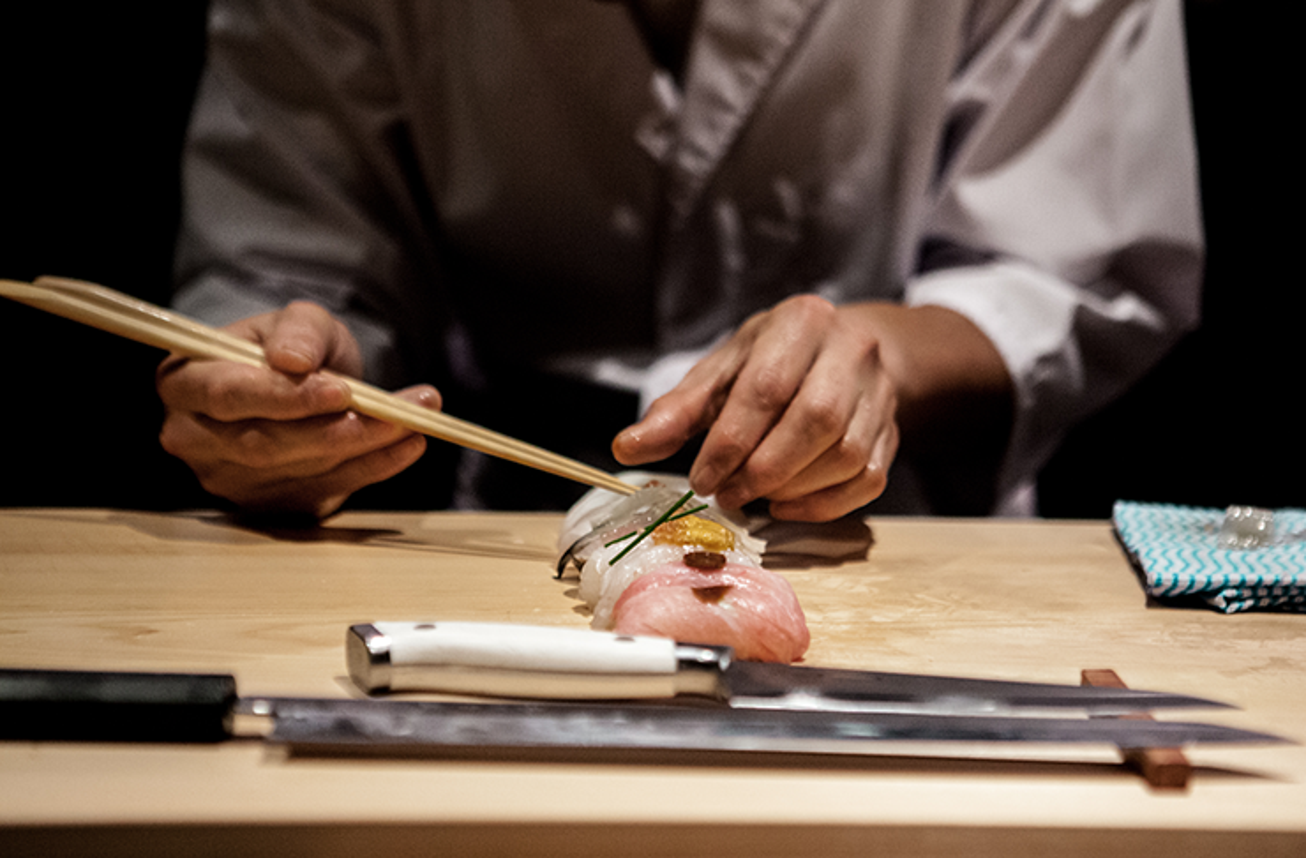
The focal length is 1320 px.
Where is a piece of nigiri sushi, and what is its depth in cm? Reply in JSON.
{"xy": [717, 608], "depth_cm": 44.2}
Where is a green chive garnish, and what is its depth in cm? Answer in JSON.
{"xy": [650, 528], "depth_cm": 48.1}
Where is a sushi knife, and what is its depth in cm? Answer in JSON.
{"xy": [692, 671], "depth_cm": 40.7}
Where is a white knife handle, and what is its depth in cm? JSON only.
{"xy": [530, 661], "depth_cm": 40.2}
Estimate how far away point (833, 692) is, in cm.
40.9
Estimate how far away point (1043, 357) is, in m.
0.717
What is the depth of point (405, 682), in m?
0.412
